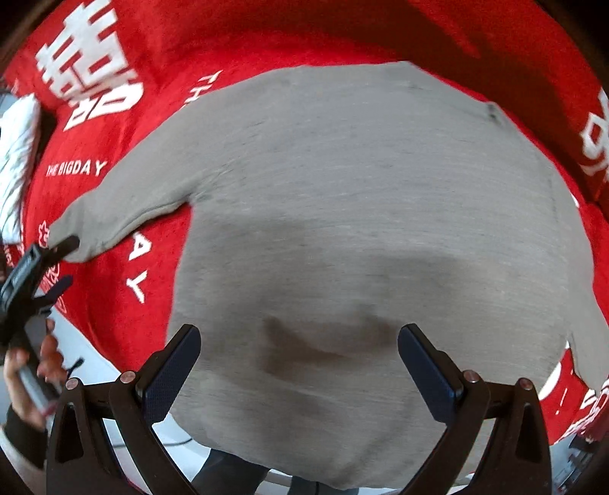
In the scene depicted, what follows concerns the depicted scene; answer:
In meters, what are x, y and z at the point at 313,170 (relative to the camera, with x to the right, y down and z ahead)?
(0.011, -0.075, 0.184)

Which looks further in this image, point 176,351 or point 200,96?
point 200,96

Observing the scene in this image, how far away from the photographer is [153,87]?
0.284 m

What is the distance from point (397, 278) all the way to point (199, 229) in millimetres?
167

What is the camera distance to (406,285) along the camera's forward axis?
15.6cm

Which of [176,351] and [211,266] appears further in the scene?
[211,266]

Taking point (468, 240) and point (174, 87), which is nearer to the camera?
point (468, 240)

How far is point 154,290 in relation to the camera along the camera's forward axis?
20.5cm

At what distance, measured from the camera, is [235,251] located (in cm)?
18.2

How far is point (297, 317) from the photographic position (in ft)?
0.537

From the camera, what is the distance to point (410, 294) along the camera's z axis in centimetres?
15.4

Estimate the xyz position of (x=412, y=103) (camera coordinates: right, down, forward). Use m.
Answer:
(0.110, -0.155, 0.173)

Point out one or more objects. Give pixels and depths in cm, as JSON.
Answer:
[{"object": "red cloth", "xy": [114, 297], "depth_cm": 21.4}]

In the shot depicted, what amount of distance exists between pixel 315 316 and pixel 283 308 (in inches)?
0.92

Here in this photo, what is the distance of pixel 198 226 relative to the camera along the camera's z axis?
0.191 meters

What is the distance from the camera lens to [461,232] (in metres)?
0.154

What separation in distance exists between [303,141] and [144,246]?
195mm

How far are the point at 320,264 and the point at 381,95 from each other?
0.180 meters
